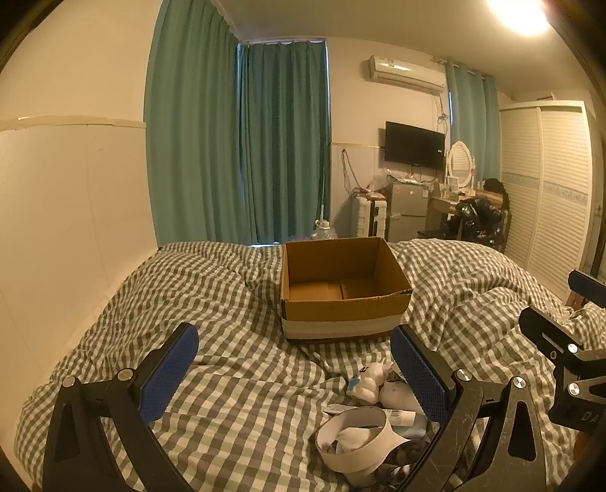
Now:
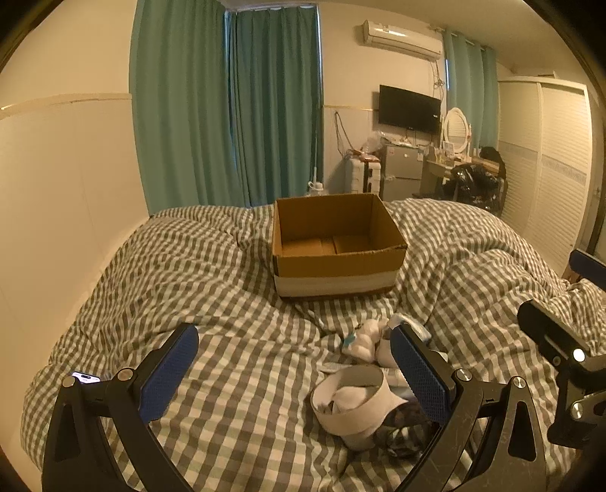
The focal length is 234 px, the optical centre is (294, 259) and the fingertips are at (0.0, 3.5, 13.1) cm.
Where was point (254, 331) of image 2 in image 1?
[261, 373]
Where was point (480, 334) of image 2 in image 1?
[482, 374]
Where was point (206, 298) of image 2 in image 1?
[215, 338]
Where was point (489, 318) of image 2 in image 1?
[491, 357]
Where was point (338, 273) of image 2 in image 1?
[344, 318]
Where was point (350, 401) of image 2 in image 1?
[354, 442]
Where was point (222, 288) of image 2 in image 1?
[231, 329]
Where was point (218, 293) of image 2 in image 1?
[227, 334]
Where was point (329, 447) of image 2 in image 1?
[331, 483]
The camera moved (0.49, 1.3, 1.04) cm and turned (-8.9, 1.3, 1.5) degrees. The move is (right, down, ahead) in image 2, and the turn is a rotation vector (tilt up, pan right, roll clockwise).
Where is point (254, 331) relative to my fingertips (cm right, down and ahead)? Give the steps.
Same point in image 1: (261, 373)
Lens distortion: small
Corrected for the turn = (261, 373) rotated by (8.9, -1.3, -1.5) degrees = (260, 332)
Disparity in x = 260 − 254 = 6 px, too small to triangulate
Estimated depth ≈ 28.4 cm
Right of the camera ≈ -5.0 cm
Down from the camera ≈ 9.2 cm
Offset = (right, down, depth) − fingertips = (-5.0, 9.2, 28.4) − (0.0, 3.5, 13.1) = (-5.0, 5.7, 15.3) cm
Between the fingers? no
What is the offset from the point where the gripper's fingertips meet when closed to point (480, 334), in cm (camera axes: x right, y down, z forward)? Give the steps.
Same point in image 1: (482, 374)
Lens distortion: too large to triangulate
Estimated depth ≈ 20.7 cm
Right of the camera ≈ 22.8 cm
Down from the camera ≈ 9.2 cm
Offset = (right, down, depth) − fingertips = (22.8, 9.2, 20.7) − (0.0, 3.5, 13.1) = (22.8, 5.7, 7.6) cm
Between the fingers? no
